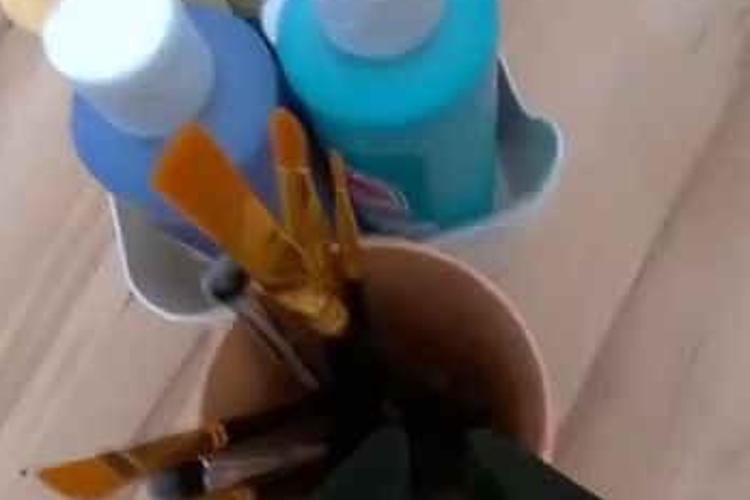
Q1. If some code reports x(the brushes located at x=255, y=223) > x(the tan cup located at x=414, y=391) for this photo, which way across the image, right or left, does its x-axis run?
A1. Left

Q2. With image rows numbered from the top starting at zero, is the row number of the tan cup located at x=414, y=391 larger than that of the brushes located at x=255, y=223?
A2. Yes

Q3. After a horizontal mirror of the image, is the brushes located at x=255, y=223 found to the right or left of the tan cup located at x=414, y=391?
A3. Right

